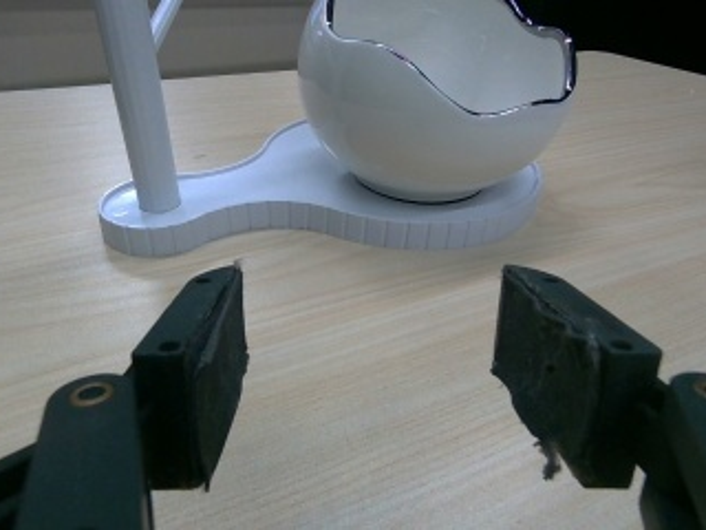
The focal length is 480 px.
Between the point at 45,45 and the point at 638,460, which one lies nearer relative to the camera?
the point at 638,460

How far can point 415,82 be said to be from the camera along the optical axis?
189 millimetres

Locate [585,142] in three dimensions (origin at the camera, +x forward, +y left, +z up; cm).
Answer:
(38.3, -18.2, 9.6)

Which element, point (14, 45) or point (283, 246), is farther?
point (14, 45)

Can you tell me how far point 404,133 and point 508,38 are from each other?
11.6cm

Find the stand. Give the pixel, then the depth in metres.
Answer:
(307,204), 0.240 metres

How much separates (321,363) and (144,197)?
0.122m

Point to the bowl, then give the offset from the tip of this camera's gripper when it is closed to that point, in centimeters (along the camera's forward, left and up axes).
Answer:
(433, 100), offset (7.7, -2.7, 7.3)

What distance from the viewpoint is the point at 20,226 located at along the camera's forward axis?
230 millimetres

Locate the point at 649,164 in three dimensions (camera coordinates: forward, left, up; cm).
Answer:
(35.2, -21.3, 7.2)

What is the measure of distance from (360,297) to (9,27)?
1.524 m

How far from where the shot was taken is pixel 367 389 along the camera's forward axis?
0.532ft

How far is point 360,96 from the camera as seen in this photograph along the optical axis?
201 mm

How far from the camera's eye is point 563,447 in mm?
78

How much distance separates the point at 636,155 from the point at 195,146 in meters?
0.323

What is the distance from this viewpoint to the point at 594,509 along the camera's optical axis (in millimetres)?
133

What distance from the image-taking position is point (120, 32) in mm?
181

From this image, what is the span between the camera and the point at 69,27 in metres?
1.292

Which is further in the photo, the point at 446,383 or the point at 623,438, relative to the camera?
the point at 446,383
